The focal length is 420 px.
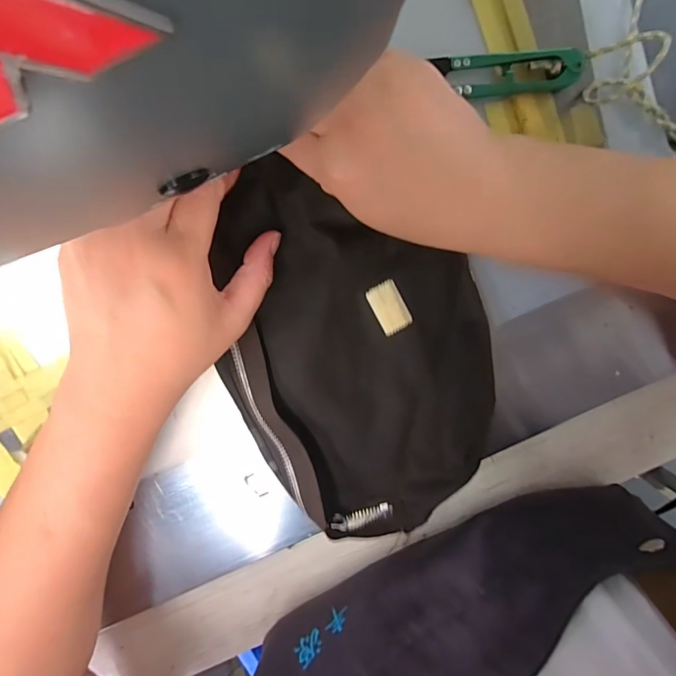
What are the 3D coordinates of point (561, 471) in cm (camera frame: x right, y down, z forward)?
(16.1, 9.6, 30.2)

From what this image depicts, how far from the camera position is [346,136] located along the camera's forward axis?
0.177 metres

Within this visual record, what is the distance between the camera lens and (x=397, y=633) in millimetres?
228

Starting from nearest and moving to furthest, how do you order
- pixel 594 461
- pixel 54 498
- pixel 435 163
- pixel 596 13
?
pixel 435 163
pixel 54 498
pixel 596 13
pixel 594 461

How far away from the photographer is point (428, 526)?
0.304 m

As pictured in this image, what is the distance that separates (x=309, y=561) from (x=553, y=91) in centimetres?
33.4

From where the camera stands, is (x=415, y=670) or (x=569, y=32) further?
(x=569, y=32)

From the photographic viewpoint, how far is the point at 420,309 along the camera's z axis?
252mm

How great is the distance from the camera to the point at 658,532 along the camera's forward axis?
0.221 meters

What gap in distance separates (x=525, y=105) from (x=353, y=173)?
0.125 meters

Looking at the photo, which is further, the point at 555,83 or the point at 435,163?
the point at 555,83

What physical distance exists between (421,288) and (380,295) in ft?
0.081

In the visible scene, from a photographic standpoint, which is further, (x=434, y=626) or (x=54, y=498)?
(x=434, y=626)

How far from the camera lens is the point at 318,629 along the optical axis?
0.836 feet

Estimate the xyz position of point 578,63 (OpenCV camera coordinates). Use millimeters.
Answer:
(127, -145, 223)

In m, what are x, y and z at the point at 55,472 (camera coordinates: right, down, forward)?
(-0.136, 0.064, 0.202)

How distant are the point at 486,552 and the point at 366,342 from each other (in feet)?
0.473

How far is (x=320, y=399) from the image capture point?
258 mm

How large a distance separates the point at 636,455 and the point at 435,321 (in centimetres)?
18.6

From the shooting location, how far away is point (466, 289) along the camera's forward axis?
0.250 meters

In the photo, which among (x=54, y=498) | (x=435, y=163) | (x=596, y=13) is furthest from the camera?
(x=596, y=13)

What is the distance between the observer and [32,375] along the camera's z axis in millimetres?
255

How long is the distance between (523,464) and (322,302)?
0.188 meters
